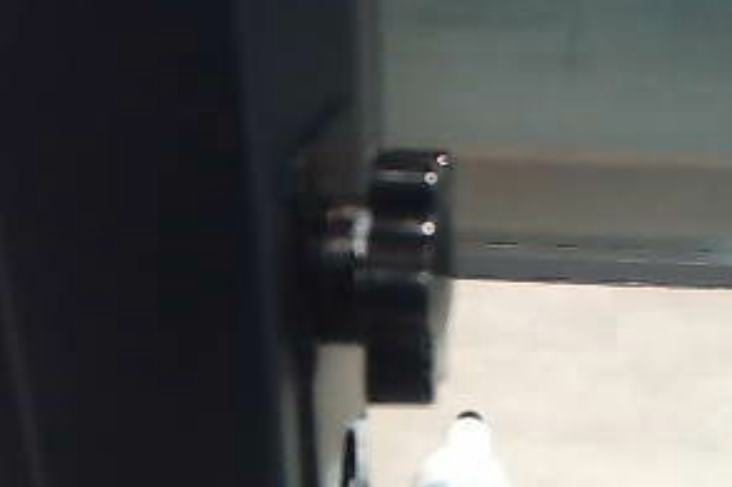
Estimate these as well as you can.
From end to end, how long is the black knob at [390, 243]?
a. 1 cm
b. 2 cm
b
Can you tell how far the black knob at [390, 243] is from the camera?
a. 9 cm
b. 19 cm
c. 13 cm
a
